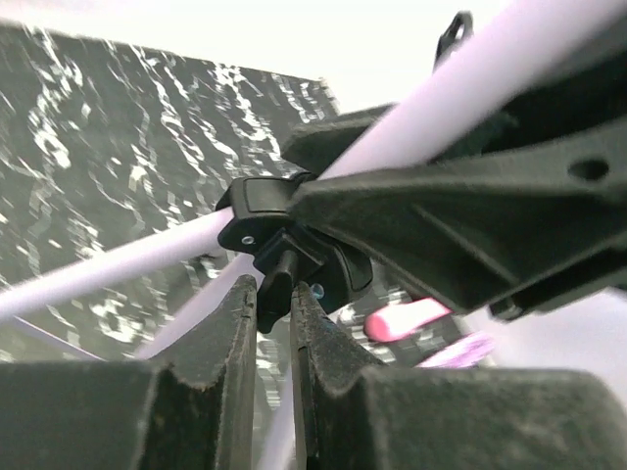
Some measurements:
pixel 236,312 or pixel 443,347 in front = pixel 236,312
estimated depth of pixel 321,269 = 5.6 in
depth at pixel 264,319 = 5.4 in
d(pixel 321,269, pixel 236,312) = 1.7 in
